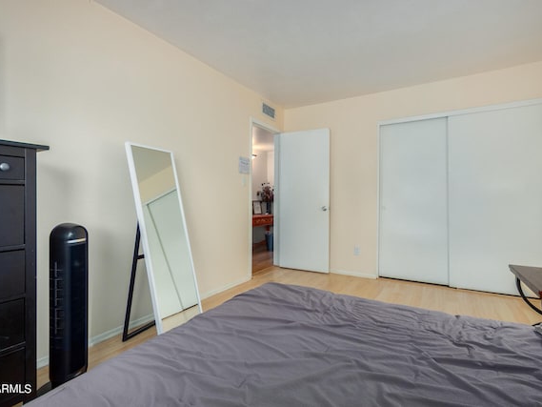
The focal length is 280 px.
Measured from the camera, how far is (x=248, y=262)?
3707mm

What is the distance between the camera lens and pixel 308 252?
13.8ft

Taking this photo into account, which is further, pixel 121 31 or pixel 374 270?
pixel 374 270

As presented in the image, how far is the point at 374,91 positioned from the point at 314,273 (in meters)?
2.67

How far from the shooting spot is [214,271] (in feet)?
10.3

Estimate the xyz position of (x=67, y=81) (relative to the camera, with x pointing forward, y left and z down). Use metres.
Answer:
(1.87, 1.37, -0.82)

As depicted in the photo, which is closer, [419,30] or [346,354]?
[346,354]

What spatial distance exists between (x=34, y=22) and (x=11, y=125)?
2.21 feet

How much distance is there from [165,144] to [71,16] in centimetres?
106

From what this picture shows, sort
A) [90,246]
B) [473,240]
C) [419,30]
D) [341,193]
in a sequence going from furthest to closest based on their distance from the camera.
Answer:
1. [341,193]
2. [473,240]
3. [419,30]
4. [90,246]

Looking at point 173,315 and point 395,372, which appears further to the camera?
point 173,315

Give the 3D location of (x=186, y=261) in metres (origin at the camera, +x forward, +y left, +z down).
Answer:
(2.48, 0.76, 0.52)

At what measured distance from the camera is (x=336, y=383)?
755mm

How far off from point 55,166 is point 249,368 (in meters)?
1.82

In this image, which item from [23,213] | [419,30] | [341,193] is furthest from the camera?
[341,193]

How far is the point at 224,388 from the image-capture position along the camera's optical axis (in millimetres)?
726

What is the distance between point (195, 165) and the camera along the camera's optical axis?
9.43 ft

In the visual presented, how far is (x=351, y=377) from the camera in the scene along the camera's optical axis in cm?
78

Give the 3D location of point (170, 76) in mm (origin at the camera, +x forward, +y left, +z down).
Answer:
(2577, 937, -1175)

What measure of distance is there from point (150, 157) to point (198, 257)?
1177 mm

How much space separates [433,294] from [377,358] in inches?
110

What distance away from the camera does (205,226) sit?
9.89ft

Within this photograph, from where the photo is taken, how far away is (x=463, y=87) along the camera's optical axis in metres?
3.31
